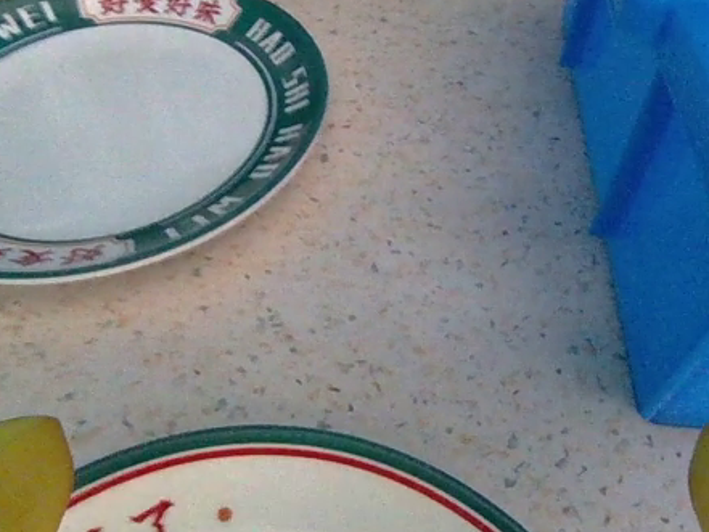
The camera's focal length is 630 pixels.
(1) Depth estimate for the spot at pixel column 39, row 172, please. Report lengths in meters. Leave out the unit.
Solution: 0.234
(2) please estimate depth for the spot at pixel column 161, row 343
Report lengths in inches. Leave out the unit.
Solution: 7.7
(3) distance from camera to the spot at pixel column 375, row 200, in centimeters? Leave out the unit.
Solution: 23.2
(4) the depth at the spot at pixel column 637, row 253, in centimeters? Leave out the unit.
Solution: 17.9
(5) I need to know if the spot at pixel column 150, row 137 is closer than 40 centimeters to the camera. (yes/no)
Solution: Yes.
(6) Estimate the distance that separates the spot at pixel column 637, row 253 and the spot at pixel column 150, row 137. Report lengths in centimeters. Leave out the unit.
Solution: 18.1
